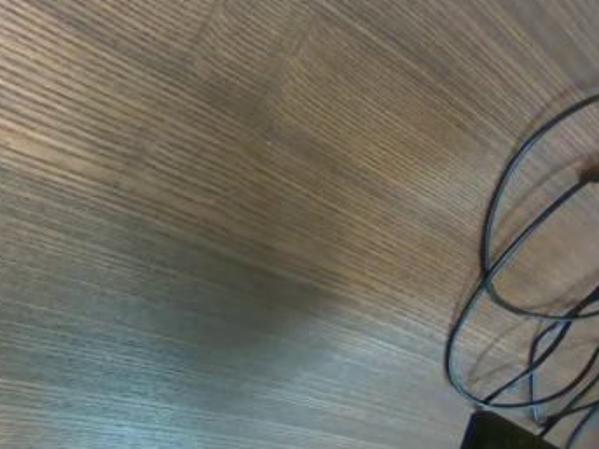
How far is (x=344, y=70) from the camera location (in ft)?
0.79

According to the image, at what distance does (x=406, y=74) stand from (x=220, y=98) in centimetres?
8.9

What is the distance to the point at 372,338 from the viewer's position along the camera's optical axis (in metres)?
0.32

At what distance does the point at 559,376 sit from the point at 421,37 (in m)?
0.31

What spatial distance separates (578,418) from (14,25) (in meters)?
0.51

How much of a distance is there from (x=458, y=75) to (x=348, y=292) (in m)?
0.11

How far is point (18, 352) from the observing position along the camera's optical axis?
0.675 feet

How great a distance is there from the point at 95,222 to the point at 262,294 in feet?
0.30

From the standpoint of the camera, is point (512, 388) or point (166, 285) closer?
point (166, 285)

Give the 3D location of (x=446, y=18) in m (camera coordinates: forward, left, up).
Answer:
(0.259, -0.061, 0.088)

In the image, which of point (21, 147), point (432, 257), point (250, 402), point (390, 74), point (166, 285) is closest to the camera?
point (21, 147)

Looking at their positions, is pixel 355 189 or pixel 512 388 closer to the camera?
pixel 355 189

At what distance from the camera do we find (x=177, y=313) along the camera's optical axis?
24.1 cm

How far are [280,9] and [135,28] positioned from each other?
0.06 metres

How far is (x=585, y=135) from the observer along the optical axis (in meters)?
0.35

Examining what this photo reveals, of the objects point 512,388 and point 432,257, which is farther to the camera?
point 512,388

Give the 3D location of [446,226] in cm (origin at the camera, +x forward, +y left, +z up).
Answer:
(31.5, -7.5, -0.1)

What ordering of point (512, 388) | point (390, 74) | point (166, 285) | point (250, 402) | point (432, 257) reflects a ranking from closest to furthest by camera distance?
point (166, 285)
point (390, 74)
point (250, 402)
point (432, 257)
point (512, 388)

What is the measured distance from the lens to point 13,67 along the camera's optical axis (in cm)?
16.8

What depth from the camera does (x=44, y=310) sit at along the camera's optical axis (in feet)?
0.67

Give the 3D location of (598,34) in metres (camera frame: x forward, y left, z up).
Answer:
(0.319, -0.149, 0.097)

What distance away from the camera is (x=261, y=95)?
0.22 metres

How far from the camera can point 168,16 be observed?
19.0 centimetres
